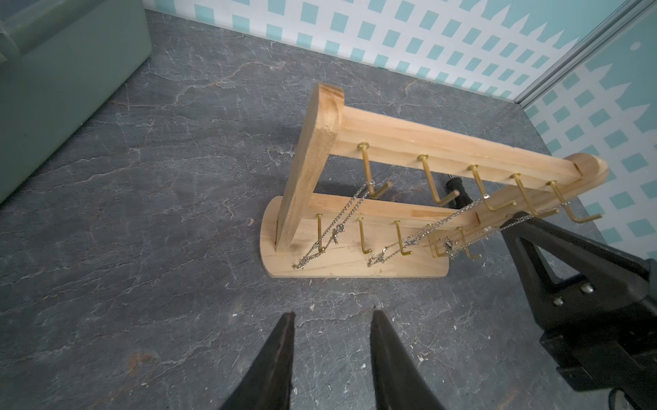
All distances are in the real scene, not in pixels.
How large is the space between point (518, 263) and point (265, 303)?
0.23 metres

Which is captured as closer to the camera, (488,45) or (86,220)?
(86,220)

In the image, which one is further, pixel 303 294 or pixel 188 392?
pixel 303 294

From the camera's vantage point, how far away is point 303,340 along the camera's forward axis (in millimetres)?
228

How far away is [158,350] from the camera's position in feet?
0.63

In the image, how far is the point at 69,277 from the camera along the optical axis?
0.19 metres

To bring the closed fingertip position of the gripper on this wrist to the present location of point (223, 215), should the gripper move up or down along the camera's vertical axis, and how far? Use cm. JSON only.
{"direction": "up", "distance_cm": 3.3}

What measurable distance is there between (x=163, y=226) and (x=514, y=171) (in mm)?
310

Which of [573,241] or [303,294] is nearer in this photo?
[573,241]

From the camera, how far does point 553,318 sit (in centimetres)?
17.5

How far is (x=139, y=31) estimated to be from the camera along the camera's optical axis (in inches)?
10.71

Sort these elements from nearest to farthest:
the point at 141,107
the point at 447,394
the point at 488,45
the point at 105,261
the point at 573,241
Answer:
the point at 573,241 < the point at 105,261 < the point at 447,394 < the point at 141,107 < the point at 488,45

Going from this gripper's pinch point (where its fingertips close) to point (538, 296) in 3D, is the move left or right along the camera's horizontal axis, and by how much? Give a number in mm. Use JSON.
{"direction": "right", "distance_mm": 166}

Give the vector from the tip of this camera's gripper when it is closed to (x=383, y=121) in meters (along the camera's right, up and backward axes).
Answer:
(0.029, 0.092, -0.036)

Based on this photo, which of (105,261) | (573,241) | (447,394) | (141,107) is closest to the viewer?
(573,241)

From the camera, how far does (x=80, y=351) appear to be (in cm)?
17.7

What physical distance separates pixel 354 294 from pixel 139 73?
37.5cm

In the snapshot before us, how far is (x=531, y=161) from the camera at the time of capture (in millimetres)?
163

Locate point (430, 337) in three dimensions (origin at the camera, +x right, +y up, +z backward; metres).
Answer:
(0.117, -0.154, -0.271)

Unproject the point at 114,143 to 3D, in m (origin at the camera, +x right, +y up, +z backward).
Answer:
(-0.236, 0.056, -0.250)

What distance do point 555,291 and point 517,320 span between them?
7.18 inches

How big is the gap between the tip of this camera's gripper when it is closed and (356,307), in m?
0.18

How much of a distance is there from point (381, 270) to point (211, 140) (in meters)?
0.26

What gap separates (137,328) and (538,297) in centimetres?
33.0

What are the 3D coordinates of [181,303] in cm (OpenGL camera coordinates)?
(-13.8, -9.0, -21.0)

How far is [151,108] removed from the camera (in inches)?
11.07

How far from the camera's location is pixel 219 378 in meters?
0.20
